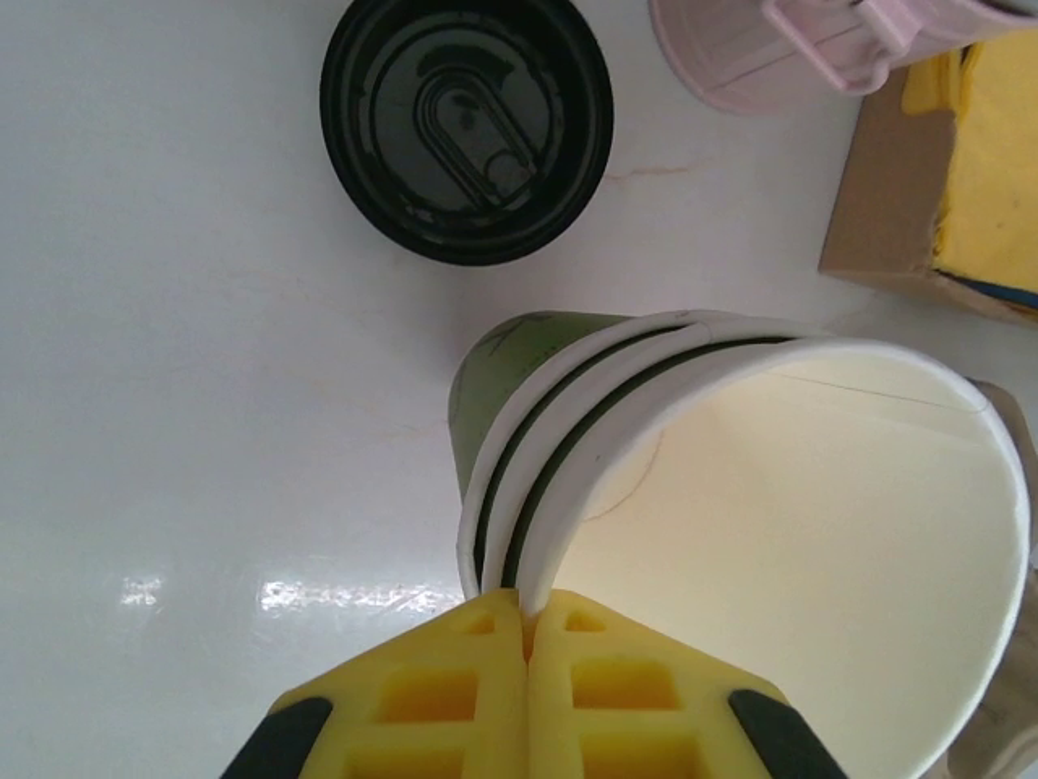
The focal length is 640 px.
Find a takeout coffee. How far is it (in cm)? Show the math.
Location: (466, 129)
Edge pixels: (323, 133), (612, 133)
Span in the image = 612 - 323 = 289 px
Actual span: about 9.0 cm
Distance from the camera = focal length * actual span / span in the image = 640 * 9.0 / 289 = 19.9 cm
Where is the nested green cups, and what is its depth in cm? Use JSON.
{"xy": [730, 487], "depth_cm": 16.4}
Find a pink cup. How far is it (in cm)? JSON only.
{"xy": [761, 49], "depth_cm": 20.9}
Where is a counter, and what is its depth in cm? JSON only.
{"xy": [179, 406], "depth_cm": 22.8}
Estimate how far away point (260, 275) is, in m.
0.227
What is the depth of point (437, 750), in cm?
5.9
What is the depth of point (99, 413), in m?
0.222
